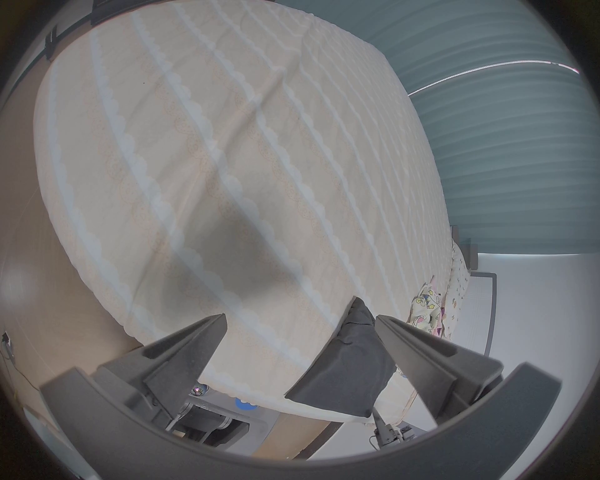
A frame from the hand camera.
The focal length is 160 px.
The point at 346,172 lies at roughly 252 mm from the camera.
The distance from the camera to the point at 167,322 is 114 mm.
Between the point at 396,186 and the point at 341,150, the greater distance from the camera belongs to the point at 396,186.
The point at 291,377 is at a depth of 187 mm.
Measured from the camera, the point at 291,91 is 191 mm away.
